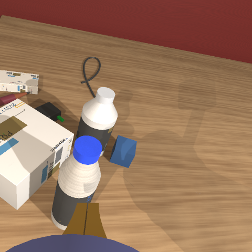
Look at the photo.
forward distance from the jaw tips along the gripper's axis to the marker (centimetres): 34
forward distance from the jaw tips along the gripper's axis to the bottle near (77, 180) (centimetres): 10
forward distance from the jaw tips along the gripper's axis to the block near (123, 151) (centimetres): 26
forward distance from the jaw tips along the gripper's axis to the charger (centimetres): 33
